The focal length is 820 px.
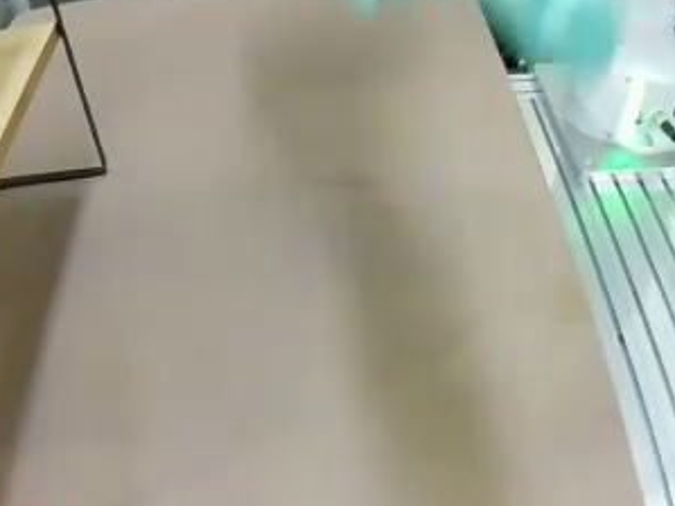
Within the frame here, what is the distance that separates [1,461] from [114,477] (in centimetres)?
8.6

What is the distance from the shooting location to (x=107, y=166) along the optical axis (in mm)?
754

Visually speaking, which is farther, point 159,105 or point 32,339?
point 159,105

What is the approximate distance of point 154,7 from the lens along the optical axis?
3.275 feet

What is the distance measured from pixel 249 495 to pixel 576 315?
0.268 metres

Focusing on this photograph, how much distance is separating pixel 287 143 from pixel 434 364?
0.288 meters

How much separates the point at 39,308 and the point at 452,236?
0.333 m

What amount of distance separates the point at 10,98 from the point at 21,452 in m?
0.252

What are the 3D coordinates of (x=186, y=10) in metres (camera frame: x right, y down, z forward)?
(-0.182, -0.305, 0.982)

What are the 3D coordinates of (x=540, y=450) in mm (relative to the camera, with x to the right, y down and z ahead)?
(131, 122, 500)

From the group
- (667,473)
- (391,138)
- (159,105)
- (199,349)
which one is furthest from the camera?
(159,105)

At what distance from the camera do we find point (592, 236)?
844 millimetres

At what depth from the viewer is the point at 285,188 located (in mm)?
708

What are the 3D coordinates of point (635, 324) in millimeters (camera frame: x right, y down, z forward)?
(289, 64, 758)

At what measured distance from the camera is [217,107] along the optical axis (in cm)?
81.0

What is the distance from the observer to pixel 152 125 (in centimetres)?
79.8

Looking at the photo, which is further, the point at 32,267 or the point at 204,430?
the point at 32,267

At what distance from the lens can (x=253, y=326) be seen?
592 millimetres

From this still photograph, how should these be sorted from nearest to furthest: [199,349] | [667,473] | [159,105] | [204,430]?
1. [204,430]
2. [199,349]
3. [667,473]
4. [159,105]

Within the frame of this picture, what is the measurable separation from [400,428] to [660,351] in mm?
339

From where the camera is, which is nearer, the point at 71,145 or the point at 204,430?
the point at 204,430

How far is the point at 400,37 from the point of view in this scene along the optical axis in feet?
2.919

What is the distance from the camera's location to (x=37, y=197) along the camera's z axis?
0.728 meters
